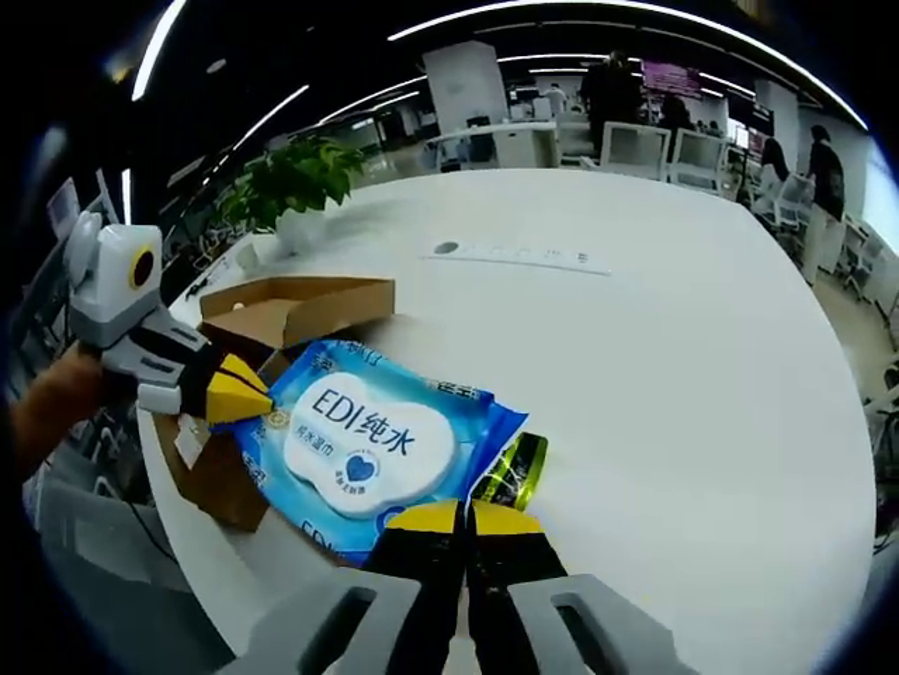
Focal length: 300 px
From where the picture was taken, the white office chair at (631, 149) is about 123 cm away.
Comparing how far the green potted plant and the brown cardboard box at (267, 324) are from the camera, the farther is the green potted plant.
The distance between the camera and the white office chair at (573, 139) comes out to 210 cm.
